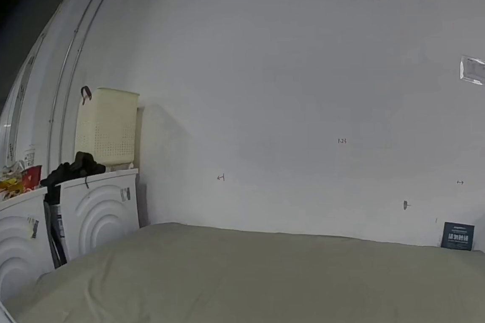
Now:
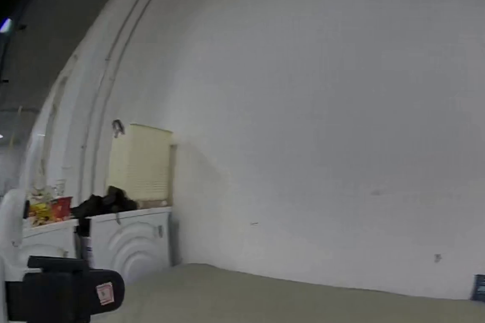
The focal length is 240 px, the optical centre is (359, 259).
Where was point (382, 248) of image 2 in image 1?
[349, 196]
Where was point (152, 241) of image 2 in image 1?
[120, 204]
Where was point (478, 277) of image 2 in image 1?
[447, 225]
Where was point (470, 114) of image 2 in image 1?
[440, 68]
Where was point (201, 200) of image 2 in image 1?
[168, 159]
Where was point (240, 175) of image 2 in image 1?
[208, 130]
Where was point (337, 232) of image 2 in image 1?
[305, 181]
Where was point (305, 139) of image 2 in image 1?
[273, 91]
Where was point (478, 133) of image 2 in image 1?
[447, 87]
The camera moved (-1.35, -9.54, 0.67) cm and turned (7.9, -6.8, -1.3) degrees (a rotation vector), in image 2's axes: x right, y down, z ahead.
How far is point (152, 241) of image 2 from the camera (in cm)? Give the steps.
Match in image 1: (120, 204)
Lens distortion: too large to triangulate
Depth ≈ 104.5 cm
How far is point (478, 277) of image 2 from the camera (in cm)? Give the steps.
Match in image 1: (447, 225)
Lens distortion: too large to triangulate
Depth ≈ 112.8 cm
